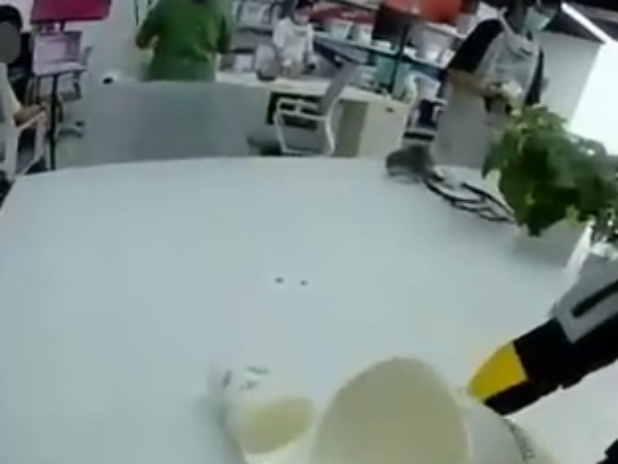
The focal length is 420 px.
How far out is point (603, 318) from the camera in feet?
0.451

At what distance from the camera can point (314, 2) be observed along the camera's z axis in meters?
4.719

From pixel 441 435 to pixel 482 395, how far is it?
0.073 m

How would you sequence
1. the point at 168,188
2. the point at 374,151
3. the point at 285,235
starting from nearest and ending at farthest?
the point at 285,235
the point at 168,188
the point at 374,151

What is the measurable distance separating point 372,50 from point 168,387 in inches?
200.30

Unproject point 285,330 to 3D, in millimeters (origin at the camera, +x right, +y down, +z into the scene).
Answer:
(-30, 113, 482)

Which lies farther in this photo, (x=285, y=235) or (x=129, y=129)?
(x=129, y=129)

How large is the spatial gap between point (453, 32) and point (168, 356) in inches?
224.22

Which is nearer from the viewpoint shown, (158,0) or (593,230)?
(593,230)

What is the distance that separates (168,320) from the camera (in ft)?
1.549

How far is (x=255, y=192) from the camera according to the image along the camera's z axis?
0.875m

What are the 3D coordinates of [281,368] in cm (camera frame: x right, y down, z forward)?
(-3.3, 14.0, 42.5)

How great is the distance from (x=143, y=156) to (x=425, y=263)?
73.7 cm

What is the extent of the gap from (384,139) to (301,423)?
3.103 m

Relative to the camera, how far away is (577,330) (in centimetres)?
14.4

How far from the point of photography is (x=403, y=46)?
12.503ft

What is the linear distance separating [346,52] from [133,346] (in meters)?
5.010

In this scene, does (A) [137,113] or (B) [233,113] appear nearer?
(A) [137,113]

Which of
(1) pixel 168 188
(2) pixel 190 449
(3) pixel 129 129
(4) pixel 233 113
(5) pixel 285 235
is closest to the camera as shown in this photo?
(2) pixel 190 449

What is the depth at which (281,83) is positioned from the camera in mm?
3000

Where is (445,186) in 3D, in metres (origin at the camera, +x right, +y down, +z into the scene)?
(0.372, -0.131, 1.117)

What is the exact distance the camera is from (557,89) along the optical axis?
15.777ft

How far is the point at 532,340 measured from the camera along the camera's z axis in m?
0.159
